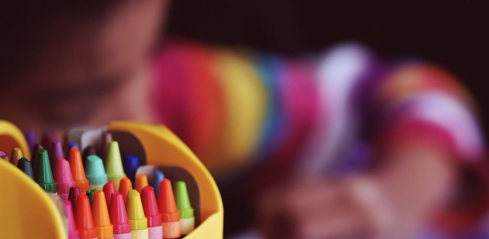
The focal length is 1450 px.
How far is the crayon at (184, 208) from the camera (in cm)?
56.2
